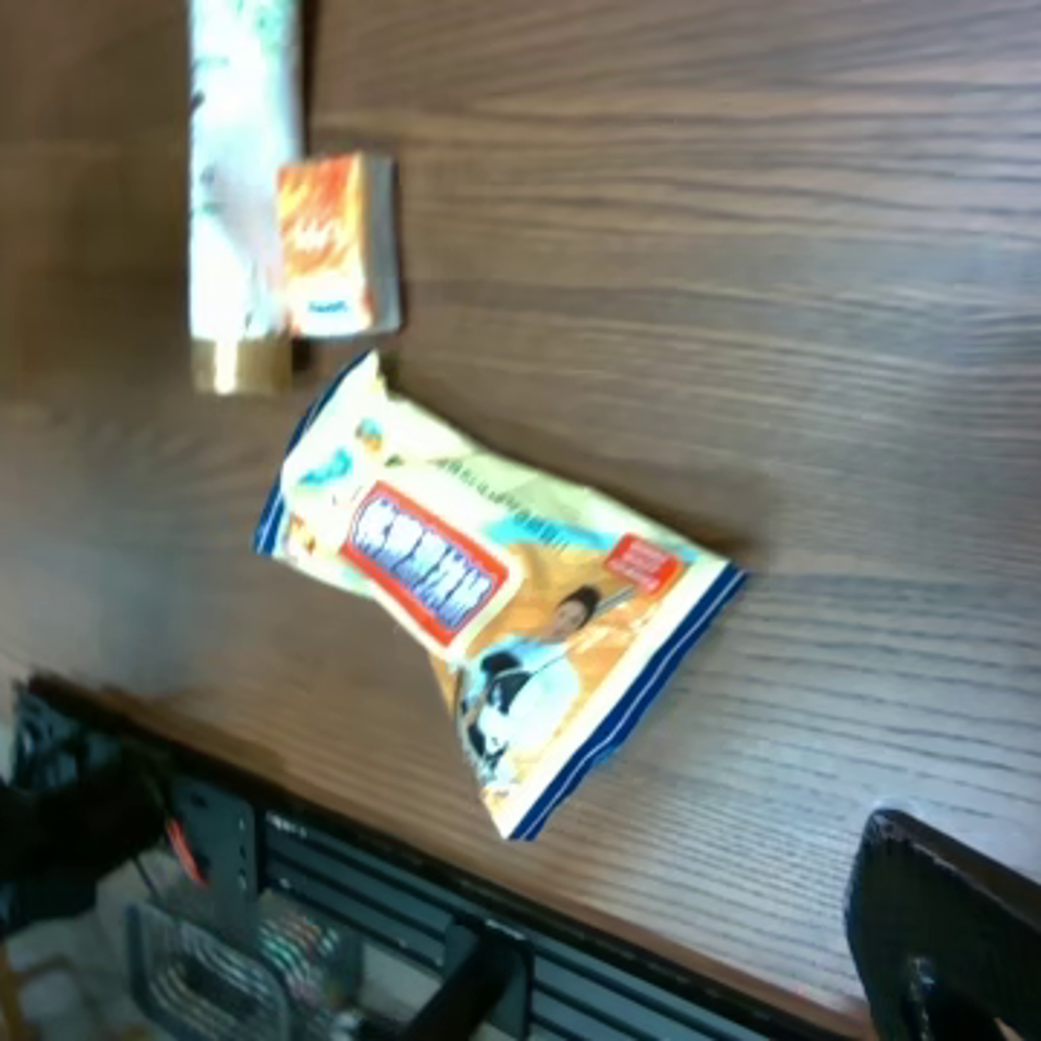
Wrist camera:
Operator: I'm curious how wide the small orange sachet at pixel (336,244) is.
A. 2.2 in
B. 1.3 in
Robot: A. 2.2 in
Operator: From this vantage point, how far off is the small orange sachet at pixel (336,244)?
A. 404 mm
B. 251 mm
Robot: A. 404 mm
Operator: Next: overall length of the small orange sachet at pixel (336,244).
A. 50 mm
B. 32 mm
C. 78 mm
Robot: C. 78 mm
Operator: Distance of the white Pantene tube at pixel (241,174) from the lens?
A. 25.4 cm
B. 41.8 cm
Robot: B. 41.8 cm
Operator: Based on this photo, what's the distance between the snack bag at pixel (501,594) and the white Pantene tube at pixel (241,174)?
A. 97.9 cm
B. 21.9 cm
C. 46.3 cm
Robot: B. 21.9 cm
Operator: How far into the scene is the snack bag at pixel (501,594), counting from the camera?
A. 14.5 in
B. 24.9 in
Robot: A. 14.5 in
